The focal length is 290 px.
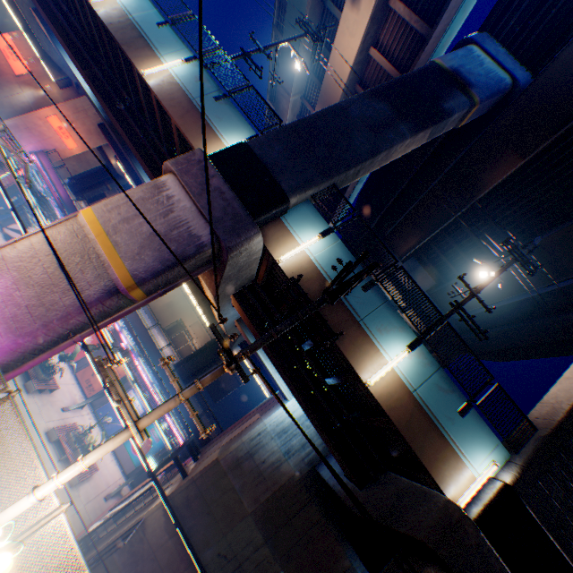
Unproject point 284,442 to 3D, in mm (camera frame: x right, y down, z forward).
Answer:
(-127, 8861, 16250)

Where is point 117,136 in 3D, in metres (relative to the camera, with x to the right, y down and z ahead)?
(-12.59, -11.19, 21.38)

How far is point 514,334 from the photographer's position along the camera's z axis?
1997 centimetres

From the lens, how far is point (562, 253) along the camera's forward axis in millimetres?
15977

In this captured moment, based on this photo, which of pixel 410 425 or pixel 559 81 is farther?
pixel 559 81

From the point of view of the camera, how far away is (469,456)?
888cm

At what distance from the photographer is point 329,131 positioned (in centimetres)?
1157

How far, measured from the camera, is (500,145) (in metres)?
15.8

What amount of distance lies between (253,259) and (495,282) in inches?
733

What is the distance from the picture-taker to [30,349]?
319 inches

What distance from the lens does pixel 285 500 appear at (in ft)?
50.4

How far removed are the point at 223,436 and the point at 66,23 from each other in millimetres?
28741

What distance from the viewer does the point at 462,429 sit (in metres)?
9.11

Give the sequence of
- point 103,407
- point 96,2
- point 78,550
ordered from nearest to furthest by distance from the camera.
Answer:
point 78,550 → point 96,2 → point 103,407

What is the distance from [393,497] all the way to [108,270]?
1178cm

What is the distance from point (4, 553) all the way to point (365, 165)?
13.8m

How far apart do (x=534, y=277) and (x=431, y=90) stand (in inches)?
514

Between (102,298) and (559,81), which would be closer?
(102,298)

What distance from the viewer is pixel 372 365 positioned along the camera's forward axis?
9.41 metres

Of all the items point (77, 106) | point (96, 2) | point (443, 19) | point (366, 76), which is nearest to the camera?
point (96, 2)

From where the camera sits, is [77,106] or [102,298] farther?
[77,106]

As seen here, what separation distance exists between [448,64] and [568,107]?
5674 mm

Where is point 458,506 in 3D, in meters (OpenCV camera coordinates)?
(4.74, 6.04, 7.88)
